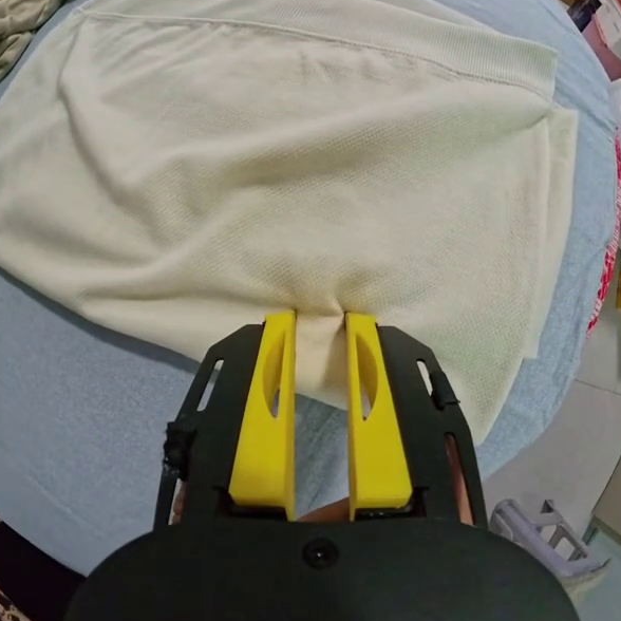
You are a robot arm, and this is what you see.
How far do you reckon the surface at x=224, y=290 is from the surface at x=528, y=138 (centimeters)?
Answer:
roughly 26.3 centimeters
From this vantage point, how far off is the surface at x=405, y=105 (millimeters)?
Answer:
182 millimeters or so.
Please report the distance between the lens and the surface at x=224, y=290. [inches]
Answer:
It's about 6.8 inches away.
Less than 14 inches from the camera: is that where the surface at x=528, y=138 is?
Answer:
Yes.
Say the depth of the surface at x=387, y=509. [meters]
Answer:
Close to 0.057 meters.
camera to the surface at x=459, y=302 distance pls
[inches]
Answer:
6.8 inches from the camera.
